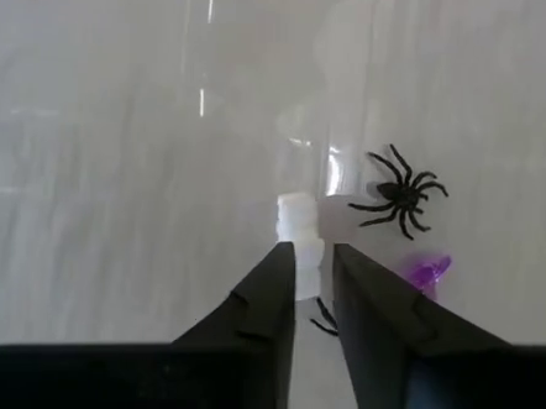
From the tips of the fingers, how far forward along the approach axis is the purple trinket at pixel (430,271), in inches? 1.1 inches forward.
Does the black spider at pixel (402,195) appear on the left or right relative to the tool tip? Pretty sure it's right.
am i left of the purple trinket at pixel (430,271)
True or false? True.
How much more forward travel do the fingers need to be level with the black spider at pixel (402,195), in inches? About 1.3 inches.
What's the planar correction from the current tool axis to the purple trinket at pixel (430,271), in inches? It's 1.7 inches right and 0.8 inches down in the gripper's frame.
